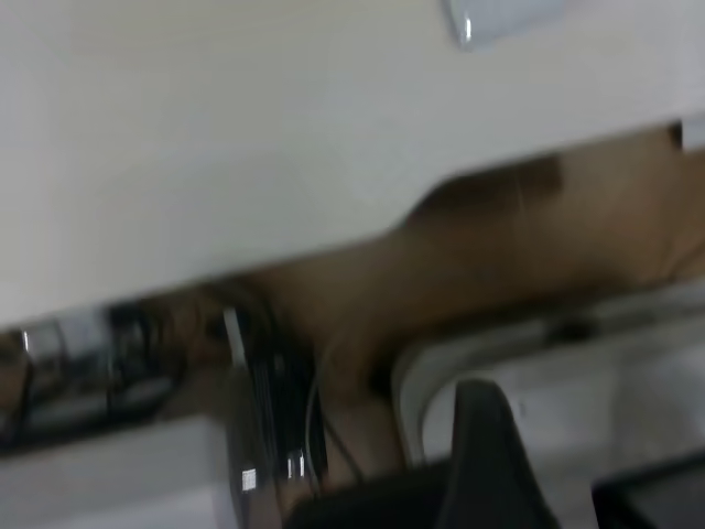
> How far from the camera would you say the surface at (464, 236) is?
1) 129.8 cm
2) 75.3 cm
1
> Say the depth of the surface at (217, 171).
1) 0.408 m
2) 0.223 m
1
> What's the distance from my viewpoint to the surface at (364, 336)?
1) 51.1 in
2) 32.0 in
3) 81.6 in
1
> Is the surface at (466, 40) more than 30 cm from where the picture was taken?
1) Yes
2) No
1
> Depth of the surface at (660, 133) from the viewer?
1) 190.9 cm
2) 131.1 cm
2
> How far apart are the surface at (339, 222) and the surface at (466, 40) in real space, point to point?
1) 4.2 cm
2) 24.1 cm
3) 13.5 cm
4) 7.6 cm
3
